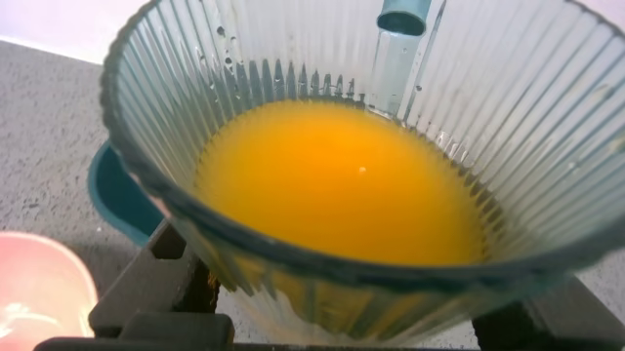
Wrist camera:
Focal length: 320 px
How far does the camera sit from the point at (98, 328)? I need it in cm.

6.2 centimetres

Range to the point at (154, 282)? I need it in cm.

7.2 centimetres

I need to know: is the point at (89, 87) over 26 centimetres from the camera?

Yes

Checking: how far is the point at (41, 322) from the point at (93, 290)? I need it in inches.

2.9 inches

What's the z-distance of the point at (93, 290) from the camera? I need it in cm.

17.8 centimetres

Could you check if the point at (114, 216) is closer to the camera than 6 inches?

No

